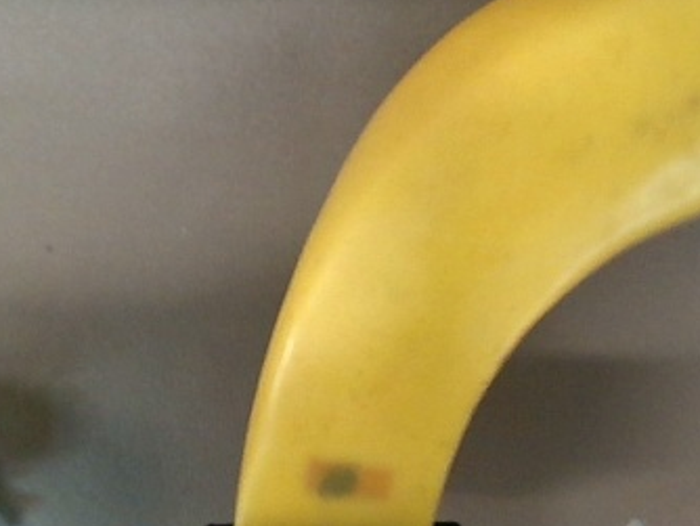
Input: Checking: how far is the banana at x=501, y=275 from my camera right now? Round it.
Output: Approximately 11 centimeters
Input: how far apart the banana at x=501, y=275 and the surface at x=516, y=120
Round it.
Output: Approximately 2 centimeters
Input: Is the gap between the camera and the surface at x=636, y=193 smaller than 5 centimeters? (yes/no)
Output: No
